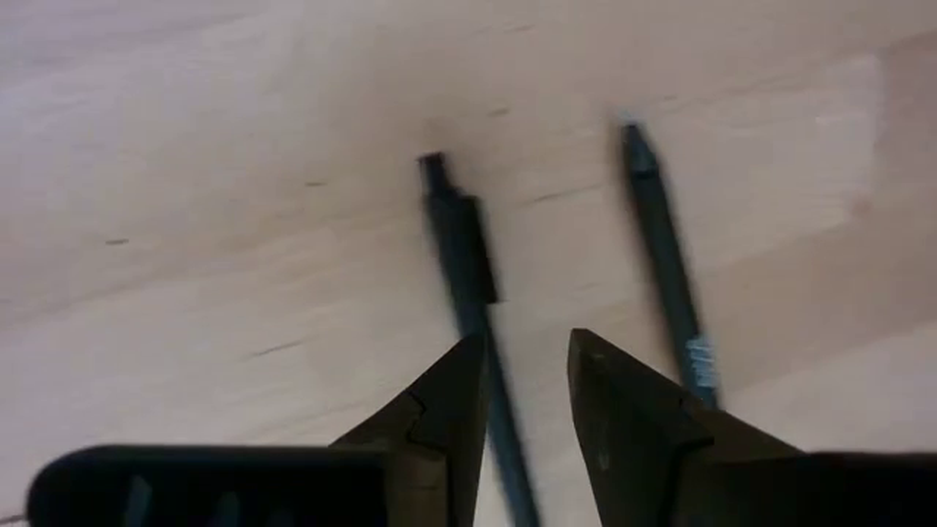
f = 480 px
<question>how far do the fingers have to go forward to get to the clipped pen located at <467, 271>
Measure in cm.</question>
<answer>1.9</answer>
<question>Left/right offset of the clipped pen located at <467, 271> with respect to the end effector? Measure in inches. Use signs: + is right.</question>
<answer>-0.5</answer>
